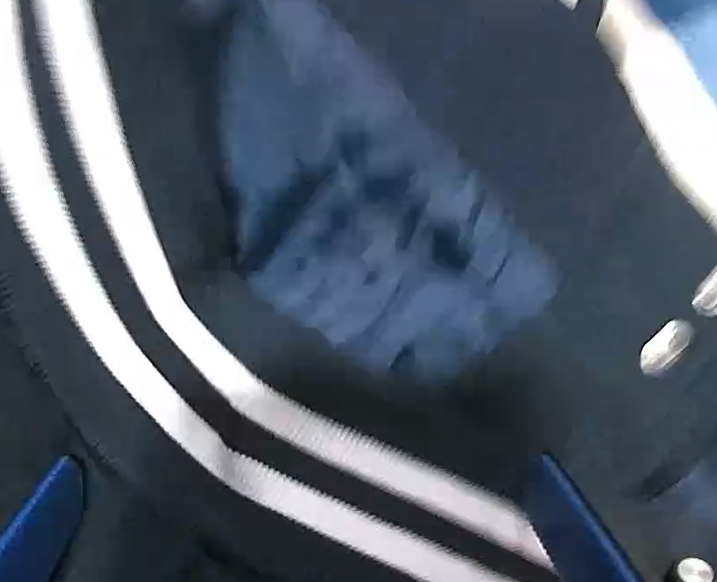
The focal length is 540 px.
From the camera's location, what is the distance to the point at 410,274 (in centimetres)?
11.7

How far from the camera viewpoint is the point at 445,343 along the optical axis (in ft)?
0.383

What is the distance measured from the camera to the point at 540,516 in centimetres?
9.7

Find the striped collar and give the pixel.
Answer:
[92, 216]

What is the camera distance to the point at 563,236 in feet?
0.392

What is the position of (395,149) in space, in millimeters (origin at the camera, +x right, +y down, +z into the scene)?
(8, -31, 117)

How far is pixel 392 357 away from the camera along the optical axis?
11.6 cm

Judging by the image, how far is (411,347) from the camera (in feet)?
0.382

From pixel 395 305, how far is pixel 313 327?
1.8 cm

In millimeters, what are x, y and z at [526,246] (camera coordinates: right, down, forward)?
(38, -10, 119)

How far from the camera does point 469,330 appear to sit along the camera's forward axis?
0.117 meters

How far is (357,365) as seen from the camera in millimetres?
115

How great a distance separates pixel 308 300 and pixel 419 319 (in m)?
0.024
